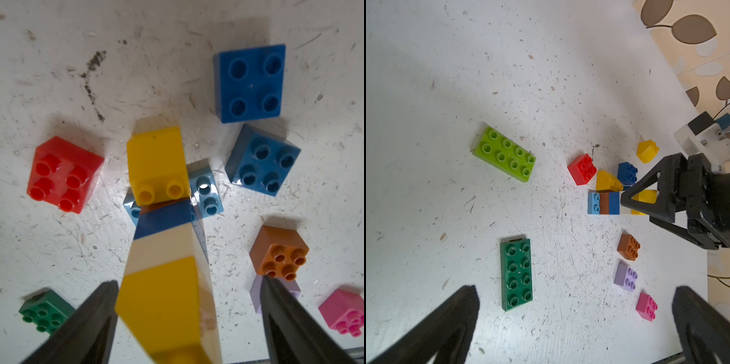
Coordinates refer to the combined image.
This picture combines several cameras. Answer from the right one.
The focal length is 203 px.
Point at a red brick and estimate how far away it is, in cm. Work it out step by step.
Position in the image: (582, 169)
Endpoints: (576, 157), (589, 181)
Span in pixels = sqrt((589 - 576)**2 + (181 - 157)**2) = 27 px
True span ~ 3.7 cm
Depth = focal length * true span / span in pixels = 203 * 3.7 / 27 = 27.8 cm
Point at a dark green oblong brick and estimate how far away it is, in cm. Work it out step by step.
Position in the image: (516, 273)
Endpoints: (501, 274), (532, 273)
Span in pixels = sqrt((532 - 501)**2 + (274 - 273)**2) = 31 px
True span ~ 3.2 cm
Depth = focal length * true span / span in pixels = 203 * 3.2 / 31 = 21.0 cm
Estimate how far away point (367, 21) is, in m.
0.163
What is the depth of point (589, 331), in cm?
29.0
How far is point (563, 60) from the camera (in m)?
0.310
